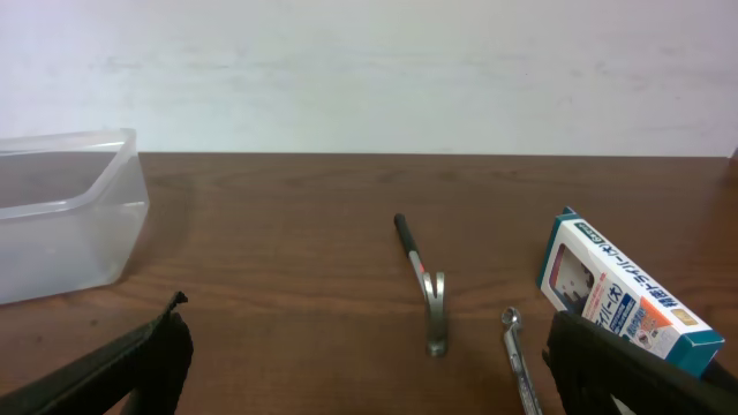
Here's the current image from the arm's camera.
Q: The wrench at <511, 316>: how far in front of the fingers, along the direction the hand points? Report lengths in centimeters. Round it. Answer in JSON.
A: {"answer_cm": 18}
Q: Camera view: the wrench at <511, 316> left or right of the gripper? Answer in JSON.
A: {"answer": "right"}
